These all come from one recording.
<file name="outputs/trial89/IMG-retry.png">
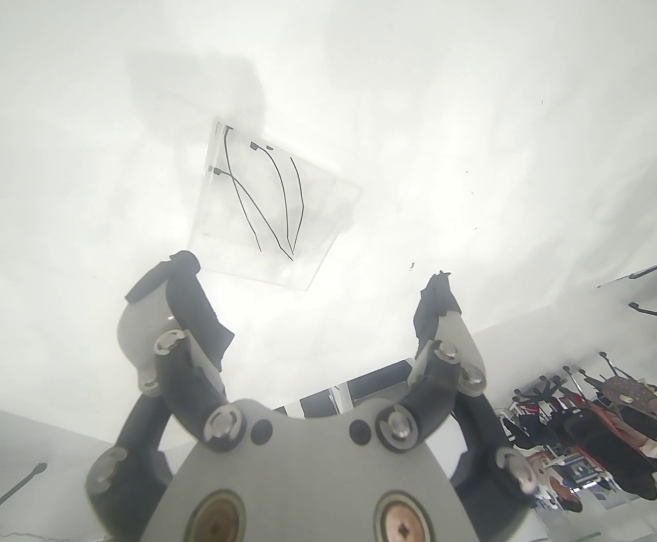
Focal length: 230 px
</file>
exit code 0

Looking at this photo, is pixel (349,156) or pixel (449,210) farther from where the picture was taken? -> The farther one is pixel (449,210).
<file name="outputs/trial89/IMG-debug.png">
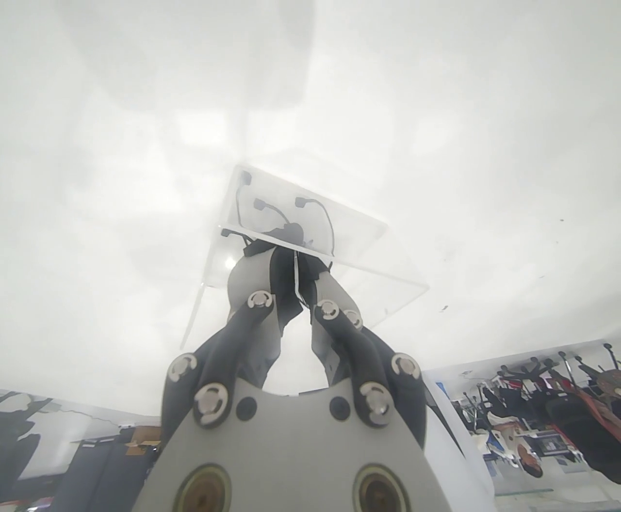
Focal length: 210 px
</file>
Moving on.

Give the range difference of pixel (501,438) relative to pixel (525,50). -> 337.2cm, approximately.
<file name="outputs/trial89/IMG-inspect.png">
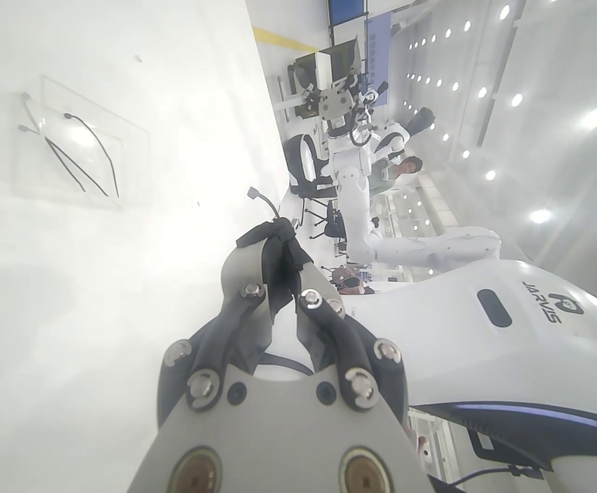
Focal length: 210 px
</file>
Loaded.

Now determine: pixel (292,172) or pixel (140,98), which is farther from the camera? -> It's pixel (292,172).
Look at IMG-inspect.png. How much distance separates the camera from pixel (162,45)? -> Somewhere near 32.4cm.
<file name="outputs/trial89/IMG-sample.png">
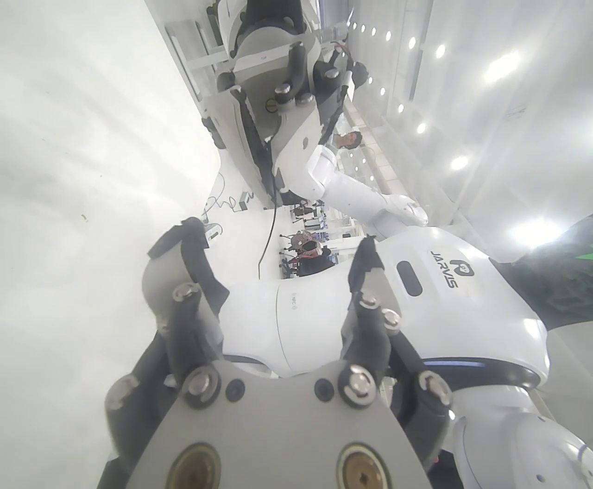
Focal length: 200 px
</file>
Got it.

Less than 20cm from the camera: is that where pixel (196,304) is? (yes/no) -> yes
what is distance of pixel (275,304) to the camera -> 45.4cm from the camera.
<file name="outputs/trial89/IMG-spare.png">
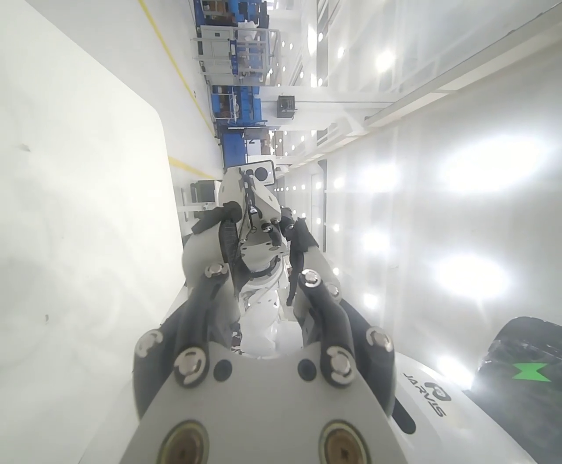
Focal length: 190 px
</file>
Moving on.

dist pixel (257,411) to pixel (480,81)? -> The distance is about 518.0cm.
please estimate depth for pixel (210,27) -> Pixel (210,27) sits about 405.7cm away.
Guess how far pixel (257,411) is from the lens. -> That's 5.1cm.
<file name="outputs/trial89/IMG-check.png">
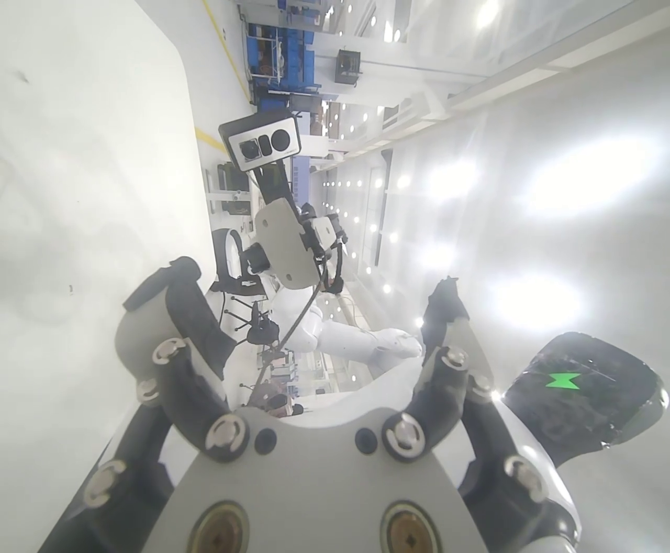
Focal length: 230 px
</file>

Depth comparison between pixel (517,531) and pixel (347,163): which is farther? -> That would be pixel (347,163).
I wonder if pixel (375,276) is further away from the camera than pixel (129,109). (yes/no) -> yes
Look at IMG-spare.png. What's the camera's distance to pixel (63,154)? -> That's 28.8cm.
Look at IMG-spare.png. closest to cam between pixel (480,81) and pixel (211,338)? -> It looks like pixel (211,338) is nearer.
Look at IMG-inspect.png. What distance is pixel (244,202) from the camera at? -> It's about 53.0cm away.
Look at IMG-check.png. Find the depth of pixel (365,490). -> Somewhere near 5.4cm.
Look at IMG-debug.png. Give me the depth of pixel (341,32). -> Roughly 7.0cm from the viewpoint.
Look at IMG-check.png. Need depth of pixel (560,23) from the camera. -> I'd estimate 222.0cm.
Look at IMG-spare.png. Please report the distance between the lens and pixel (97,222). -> 34.2cm, roughly.
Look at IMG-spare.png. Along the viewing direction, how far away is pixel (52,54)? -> Estimated at 28.4cm.
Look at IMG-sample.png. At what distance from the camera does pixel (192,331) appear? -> I'd say 7.3cm.
